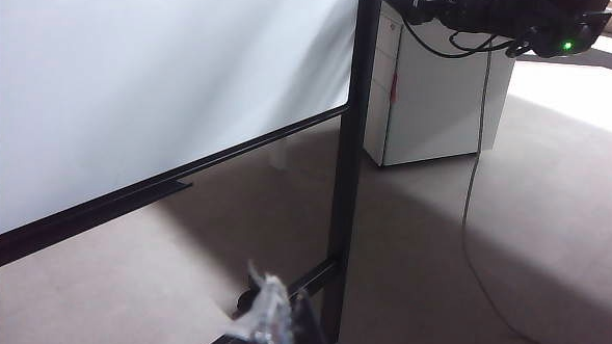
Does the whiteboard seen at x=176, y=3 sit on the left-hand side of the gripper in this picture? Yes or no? yes
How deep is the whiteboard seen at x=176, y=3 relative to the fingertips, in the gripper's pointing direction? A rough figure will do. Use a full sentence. Looking down the gripper's axis, the fingertips are behind the whiteboard seen at x=176, y=3 by 41 cm.
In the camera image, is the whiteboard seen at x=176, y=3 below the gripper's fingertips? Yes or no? No.
